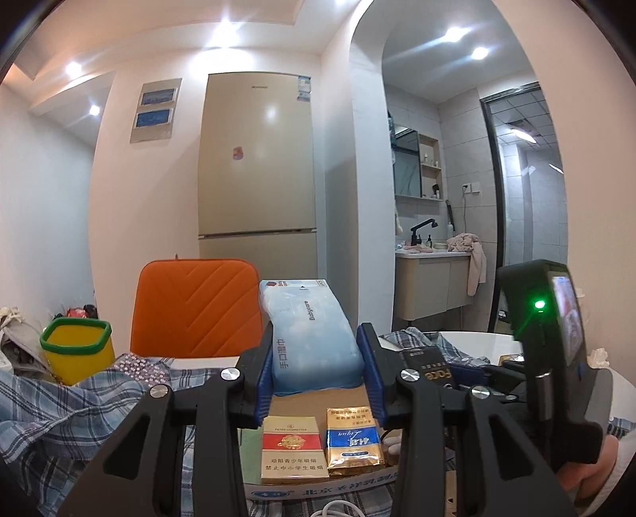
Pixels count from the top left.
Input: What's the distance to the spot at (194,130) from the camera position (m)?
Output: Depth: 1.260 meters.
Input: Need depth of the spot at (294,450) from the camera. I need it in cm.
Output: Looks like 17.1 centimeters.
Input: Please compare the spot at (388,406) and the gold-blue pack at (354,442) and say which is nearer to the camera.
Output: Looks like the spot at (388,406).
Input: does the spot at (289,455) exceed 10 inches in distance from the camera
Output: nope
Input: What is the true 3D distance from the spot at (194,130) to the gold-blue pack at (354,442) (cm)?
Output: That's roughly 170.8 centimeters.
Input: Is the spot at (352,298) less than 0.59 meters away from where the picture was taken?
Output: nope
